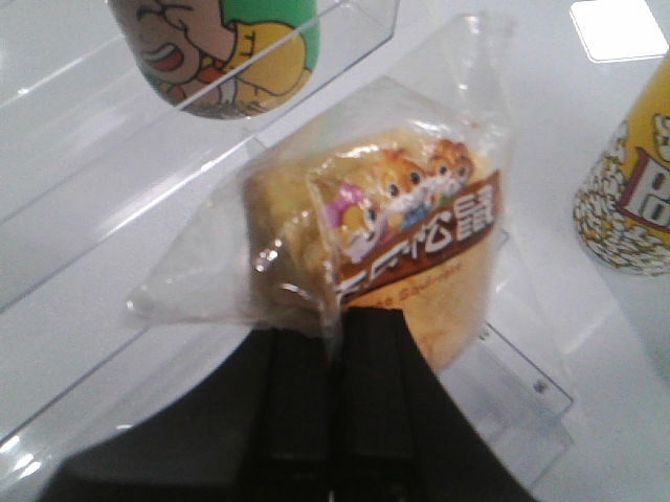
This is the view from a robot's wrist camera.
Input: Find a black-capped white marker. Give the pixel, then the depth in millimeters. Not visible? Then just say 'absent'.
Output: absent
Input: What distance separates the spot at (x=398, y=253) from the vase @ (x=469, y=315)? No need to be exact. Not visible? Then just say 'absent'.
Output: absent
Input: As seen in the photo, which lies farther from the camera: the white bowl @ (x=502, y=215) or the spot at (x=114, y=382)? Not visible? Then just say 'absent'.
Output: absent
Input: Find the real distance, not the image one, between the spot at (x=97, y=258) and the spot at (x=537, y=325). No need to be exact.
Output: 310 millimeters.
Input: what's the real distance the spot at (x=487, y=419) to the spot at (x=309, y=416)
No need to be exact.
Output: 273 millimeters.
